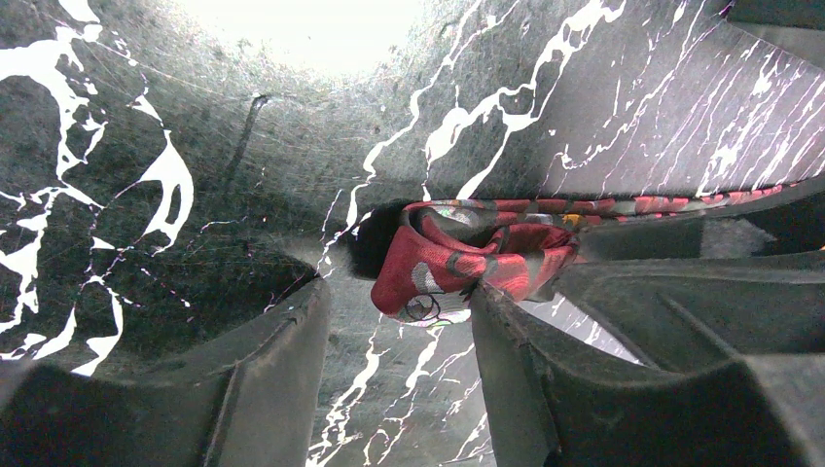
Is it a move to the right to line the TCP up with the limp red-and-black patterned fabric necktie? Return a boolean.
True
